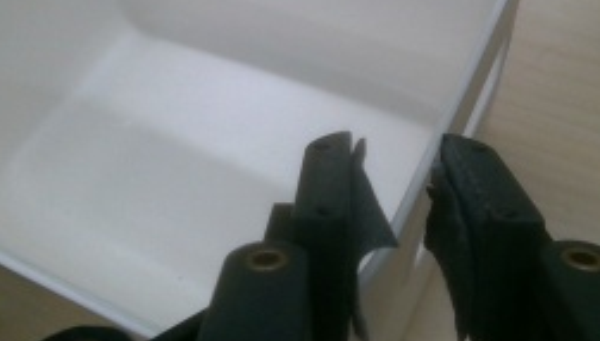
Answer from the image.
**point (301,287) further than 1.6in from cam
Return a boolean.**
true

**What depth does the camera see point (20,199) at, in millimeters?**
299mm

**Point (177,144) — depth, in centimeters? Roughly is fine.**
30cm

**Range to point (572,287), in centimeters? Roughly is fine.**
6cm

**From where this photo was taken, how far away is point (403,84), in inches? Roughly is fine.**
11in

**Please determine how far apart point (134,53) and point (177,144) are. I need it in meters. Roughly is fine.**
0.08m

